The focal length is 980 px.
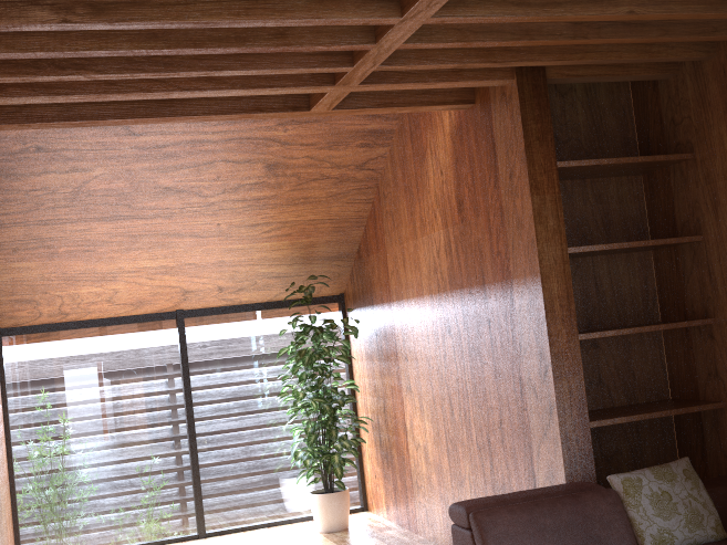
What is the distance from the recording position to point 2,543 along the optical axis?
5241 mm

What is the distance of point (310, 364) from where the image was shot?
627 centimetres

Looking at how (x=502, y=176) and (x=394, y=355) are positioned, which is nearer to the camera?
(x=502, y=176)

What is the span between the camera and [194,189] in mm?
5730

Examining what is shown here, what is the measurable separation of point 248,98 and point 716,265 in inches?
87.4

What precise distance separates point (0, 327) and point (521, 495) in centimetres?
391

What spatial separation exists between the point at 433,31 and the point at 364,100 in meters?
0.97

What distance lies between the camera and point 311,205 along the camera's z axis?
20.1ft

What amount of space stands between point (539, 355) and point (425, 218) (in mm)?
1377

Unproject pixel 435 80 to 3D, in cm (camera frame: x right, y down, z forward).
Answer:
(30, -82, 418)

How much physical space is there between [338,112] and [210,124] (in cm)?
108

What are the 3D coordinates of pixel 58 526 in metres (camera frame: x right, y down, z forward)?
(-2.00, 1.67, 6.38)

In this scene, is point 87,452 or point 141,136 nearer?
point 141,136

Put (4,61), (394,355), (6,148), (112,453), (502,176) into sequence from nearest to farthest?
1. (4,61)
2. (502,176)
3. (6,148)
4. (394,355)
5. (112,453)

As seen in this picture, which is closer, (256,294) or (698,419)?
(698,419)

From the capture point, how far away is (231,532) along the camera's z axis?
6.69 metres

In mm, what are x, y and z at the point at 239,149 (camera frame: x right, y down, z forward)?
(-704, -697, 5553)

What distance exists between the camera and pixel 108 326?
6.59m

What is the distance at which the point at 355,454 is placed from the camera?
6237 millimetres

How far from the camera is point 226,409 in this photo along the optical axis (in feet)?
22.2

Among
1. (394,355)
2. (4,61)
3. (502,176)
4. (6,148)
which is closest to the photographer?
(4,61)

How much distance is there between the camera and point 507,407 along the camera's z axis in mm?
4650

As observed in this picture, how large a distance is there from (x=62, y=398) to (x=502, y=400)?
3.20m
